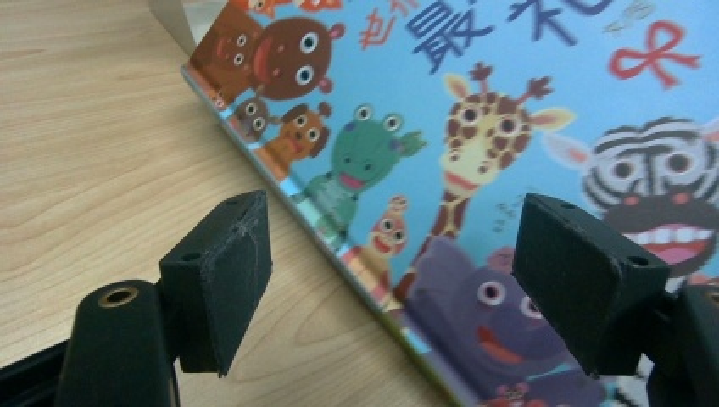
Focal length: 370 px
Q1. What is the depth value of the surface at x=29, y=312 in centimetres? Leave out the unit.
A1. 14.7

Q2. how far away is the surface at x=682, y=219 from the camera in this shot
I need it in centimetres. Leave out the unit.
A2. 12.2

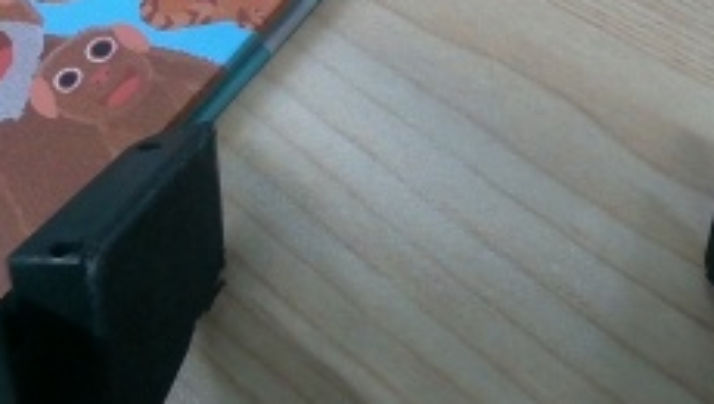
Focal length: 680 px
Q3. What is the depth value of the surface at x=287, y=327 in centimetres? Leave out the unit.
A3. 10.4

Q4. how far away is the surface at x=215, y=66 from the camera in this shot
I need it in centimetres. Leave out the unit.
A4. 10.8

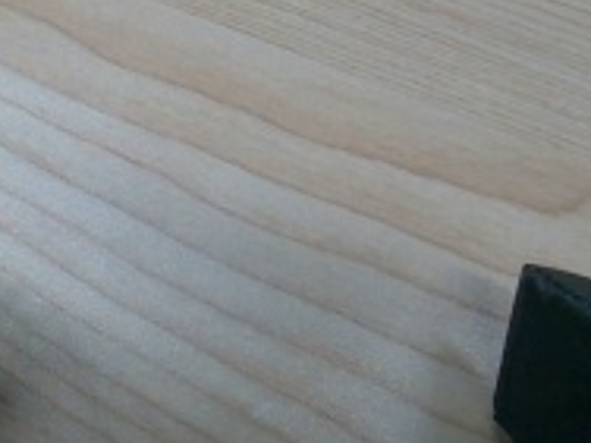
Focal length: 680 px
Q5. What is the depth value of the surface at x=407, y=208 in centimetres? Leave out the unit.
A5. 12.7

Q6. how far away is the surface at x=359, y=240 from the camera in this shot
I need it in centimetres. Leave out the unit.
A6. 12.2

